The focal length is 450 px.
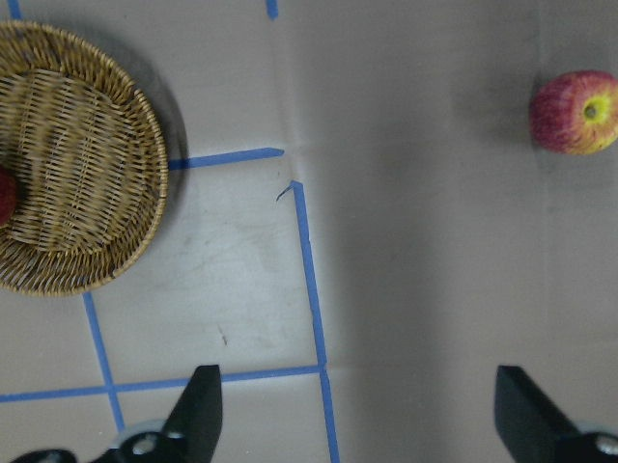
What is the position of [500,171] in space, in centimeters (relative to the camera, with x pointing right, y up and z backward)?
(17.4, 5.7, -42.9)

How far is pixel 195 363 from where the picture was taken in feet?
1.559

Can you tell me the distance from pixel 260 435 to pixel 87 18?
44.7cm

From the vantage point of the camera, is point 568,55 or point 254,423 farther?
point 254,423

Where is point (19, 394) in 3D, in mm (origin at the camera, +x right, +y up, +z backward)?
(-324, -178, -487)

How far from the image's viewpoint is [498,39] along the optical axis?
0.400 meters

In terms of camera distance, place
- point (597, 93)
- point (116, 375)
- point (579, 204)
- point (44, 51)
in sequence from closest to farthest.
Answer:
point (597, 93), point (44, 51), point (579, 204), point (116, 375)

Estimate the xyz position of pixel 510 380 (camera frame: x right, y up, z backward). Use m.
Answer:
(0.055, -0.043, -0.128)

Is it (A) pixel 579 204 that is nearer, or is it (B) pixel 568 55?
(B) pixel 568 55

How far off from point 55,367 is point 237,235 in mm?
247

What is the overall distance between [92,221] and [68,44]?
0.158m

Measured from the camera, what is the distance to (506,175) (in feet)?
1.412

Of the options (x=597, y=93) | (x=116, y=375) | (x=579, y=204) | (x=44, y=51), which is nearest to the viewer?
(x=597, y=93)

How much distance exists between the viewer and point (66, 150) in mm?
422

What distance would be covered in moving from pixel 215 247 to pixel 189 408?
13.32 inches

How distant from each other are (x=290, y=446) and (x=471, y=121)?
1.274 feet

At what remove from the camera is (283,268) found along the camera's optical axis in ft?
1.480

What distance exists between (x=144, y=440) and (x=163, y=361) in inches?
15.82

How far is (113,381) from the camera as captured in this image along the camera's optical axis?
481 millimetres

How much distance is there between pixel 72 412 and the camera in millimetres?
492

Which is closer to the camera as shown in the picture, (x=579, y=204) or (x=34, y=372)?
(x=579, y=204)

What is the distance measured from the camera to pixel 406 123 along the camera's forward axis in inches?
16.49

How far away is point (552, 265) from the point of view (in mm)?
454
